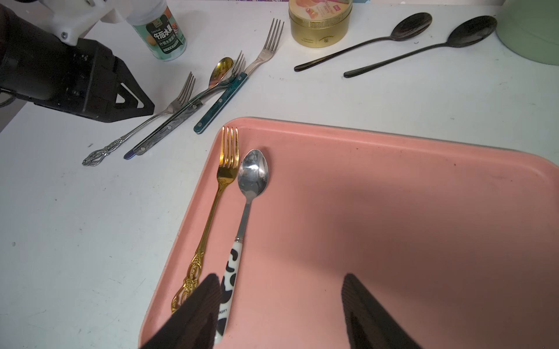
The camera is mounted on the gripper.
Q1. Does the right side of the frame lie nearer to the small bottle @ column 164, row 33 than the left side does?
[A] no
[B] yes
A1. A

Q2. Rotate the picture 90 degrees anticlockwise: which edge, top or bottom, is the small bottle @ column 164, row 33 now closer to?
[A] bottom
[B] top
A2. A

